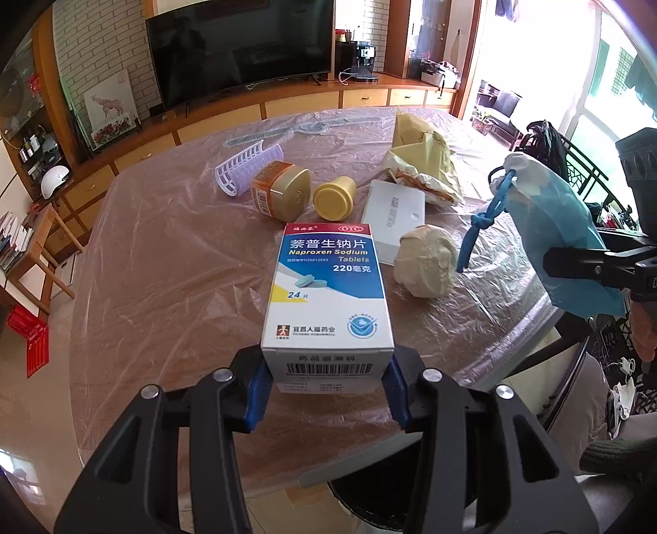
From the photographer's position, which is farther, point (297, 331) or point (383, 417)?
point (383, 417)

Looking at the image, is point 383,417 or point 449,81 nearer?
point 383,417

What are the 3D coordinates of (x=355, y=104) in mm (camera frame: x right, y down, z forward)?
(228, -1277, 1665)

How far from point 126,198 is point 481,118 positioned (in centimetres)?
322.6

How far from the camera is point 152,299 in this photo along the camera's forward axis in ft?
0.58

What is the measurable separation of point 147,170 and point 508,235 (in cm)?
50.5

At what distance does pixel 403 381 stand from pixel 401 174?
20.0 cm

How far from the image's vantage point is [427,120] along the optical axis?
40.6 centimetres

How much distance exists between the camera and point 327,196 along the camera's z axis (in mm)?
210

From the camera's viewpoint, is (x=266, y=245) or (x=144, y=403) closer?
(x=144, y=403)

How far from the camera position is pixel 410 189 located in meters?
0.22

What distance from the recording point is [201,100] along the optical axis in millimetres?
1333

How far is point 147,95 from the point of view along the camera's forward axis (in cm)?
119.2

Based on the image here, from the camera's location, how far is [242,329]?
16.7 cm

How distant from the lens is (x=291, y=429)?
0.13 metres

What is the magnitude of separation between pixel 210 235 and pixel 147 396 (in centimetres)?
18.3

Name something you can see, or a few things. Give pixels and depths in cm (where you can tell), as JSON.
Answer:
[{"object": "medicine box", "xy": [329, 288]}, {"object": "tabletop", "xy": [173, 255], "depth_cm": 20.4}]

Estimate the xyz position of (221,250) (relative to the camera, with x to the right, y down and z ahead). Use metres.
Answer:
(-0.091, -0.016, 0.208)
